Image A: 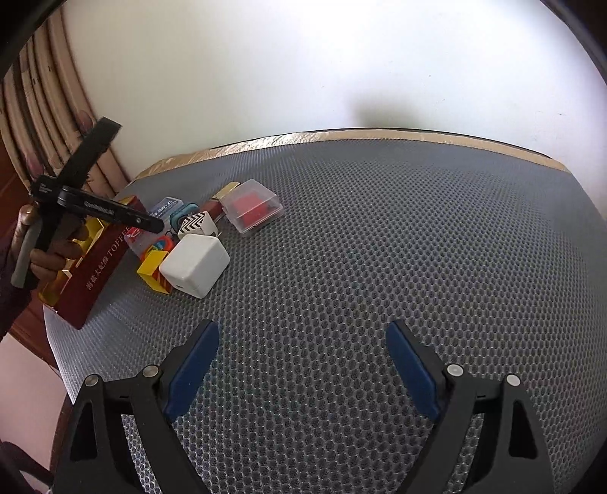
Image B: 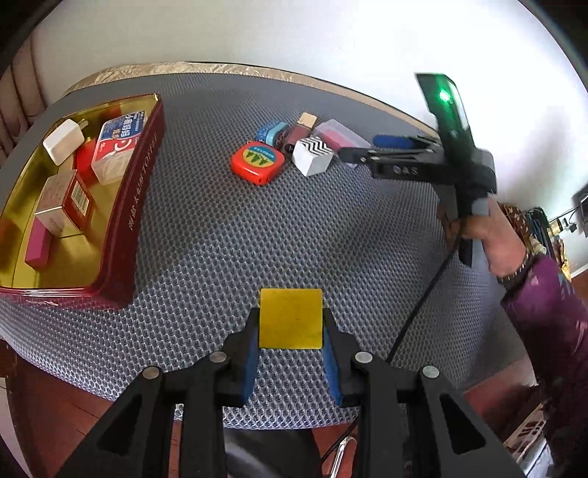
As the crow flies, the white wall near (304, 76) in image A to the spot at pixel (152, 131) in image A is 0.530 m.
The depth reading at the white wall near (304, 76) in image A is 0.343 m.
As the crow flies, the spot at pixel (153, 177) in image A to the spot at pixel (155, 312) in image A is 0.534 m.
